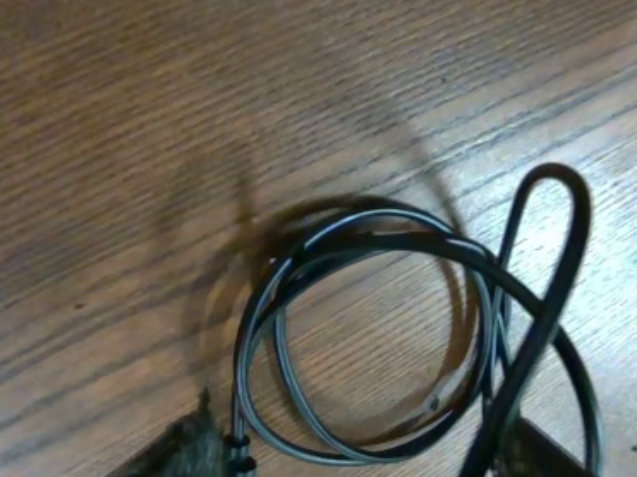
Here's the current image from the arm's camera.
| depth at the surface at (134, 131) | 12.6 cm. |
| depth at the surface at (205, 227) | 13.7 cm. |
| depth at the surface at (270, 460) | 16.3 cm. |
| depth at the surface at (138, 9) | 12.0 cm. |
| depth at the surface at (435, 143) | 15.2 cm. |
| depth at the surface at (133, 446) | 14.7 cm. |
